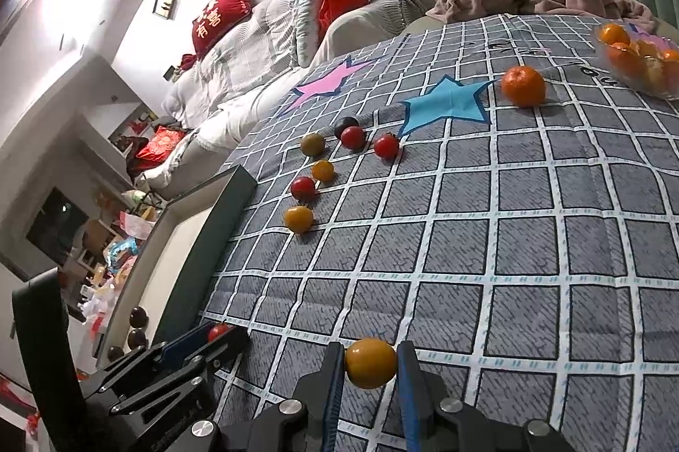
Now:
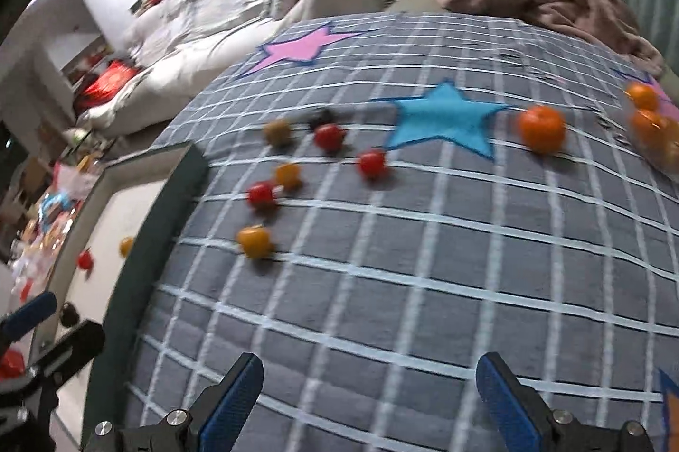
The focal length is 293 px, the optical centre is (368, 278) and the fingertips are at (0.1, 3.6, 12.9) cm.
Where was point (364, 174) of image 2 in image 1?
[382, 156]
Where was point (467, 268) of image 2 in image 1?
[472, 199]
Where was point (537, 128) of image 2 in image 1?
[515, 85]
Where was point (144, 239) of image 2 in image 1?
[202, 241]
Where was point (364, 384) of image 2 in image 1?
[388, 303]
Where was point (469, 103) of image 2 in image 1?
[464, 87]
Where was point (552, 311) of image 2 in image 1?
[555, 216]
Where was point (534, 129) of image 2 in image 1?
[513, 86]
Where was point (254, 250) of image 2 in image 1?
[298, 223]
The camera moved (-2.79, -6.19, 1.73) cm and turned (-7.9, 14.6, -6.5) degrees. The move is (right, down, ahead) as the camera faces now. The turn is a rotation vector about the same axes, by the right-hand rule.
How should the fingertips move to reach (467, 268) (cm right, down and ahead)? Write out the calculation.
Match in image 1: (472, 199)
Lens distortion: small
Without the rotation = (472, 199) rotated by (7.9, -14.6, 6.5) degrees = (406, 168)
Parallax in y = 168 - 268 = -100 px
Pixels from centre = 168 - 278 = -110 px
Depth = (focal length * move down - pixels from centre * move ahead) / parallax = (293 * (-6.19) - (-110) * 1.73) / (-100) = (-1813.67 - (-190.3)) / (-100) = -1623.37 / (-100) = 16.2 cm
Right of the camera ~ 5.7 cm
Down from the camera ~ -0.6 cm
From the fingertips = (right, down, depth) - fingertips = (5.7, -0.6, 16.2) - (0.1, 3.6, 12.9) = (5.6, -4.2, 3.3) cm
Is that point where the fingertips would close? no
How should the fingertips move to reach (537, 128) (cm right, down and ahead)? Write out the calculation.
Match in image 1: (515, 85)
Lens distortion: too large to triangulate
Depth by eye ~ 16.1 cm
Right of the camera ~ 11.9 cm
Down from the camera ~ -10.6 cm
From the fingertips = (right, down, depth) - fingertips = (11.9, -10.6, 16.1) - (0.1, 3.6, 12.9) = (11.8, -14.2, 3.2) cm
Is that point where the fingertips would close? no
